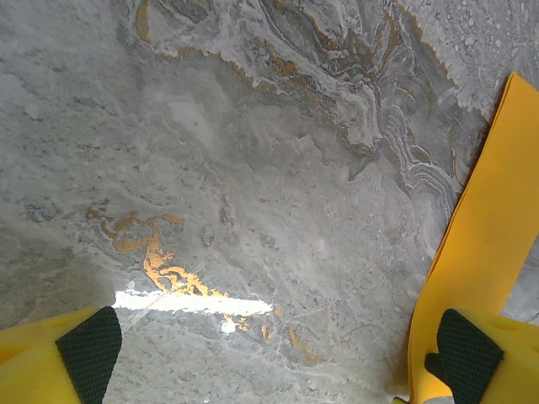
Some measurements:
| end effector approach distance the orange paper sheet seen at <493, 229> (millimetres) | 107 |
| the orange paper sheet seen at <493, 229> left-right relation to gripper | right |
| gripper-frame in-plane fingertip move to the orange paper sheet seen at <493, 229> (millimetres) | 132 to the right, 30 down |
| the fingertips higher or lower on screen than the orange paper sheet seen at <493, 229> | lower |
